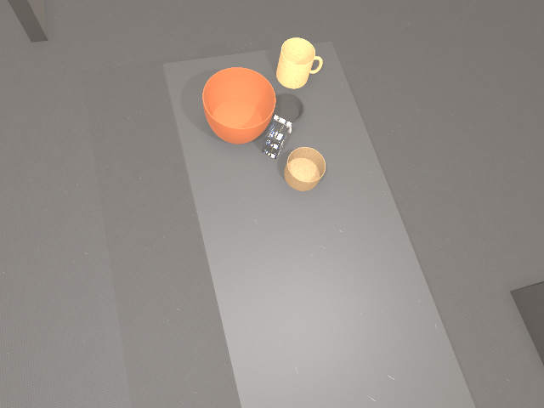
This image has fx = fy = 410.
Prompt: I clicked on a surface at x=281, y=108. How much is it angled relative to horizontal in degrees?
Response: Approximately 0 degrees.

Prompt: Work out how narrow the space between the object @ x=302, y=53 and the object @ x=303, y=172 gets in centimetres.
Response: Approximately 24 centimeters.

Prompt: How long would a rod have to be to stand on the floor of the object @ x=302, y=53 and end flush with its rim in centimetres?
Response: Approximately 10 centimeters.

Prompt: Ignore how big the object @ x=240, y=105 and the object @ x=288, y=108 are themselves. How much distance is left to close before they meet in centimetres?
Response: Approximately 2 centimeters.

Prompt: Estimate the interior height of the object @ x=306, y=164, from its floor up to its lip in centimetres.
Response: Approximately 6 centimeters.

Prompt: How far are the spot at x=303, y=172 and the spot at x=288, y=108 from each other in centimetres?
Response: Approximately 21 centimeters.

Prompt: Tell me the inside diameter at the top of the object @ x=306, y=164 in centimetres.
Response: Approximately 10 centimeters.

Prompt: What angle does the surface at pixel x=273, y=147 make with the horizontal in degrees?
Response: Approximately 90 degrees.

